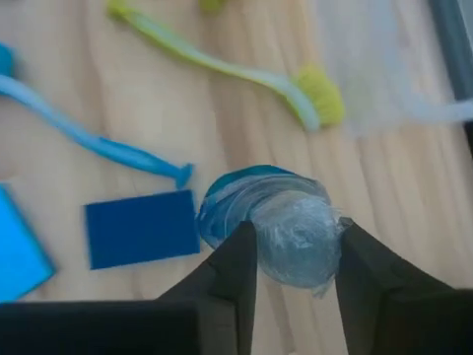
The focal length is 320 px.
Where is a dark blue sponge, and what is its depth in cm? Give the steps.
Location: (141, 227)
Endpoints: (137, 197), (146, 260)
Size in pixels = sqrt((146 - 137)^2 + (260 - 197)^2) = 64 px
Real size ≈ 6.2 cm
Distance from the camera = focal length * real size / size in pixels = 320 * 6.2 / 64 = 31.0 cm
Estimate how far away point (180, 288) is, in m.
0.06
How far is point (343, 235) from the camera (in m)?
0.09
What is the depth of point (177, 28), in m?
0.34
